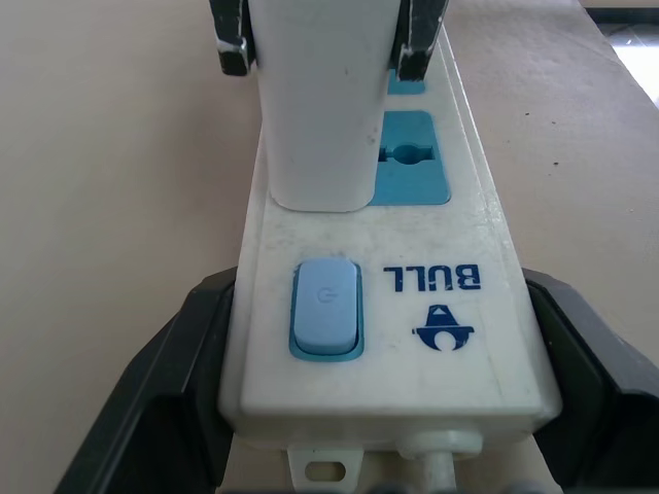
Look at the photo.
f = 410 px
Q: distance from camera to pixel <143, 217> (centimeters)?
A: 13.0 cm.
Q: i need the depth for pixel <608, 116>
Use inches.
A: 6.3 in.
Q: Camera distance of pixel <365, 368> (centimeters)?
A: 7.1 cm.
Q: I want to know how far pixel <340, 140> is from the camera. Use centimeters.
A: 8.0 cm.
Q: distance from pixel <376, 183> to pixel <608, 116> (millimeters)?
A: 126 mm.
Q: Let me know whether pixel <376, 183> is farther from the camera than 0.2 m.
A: Nope.
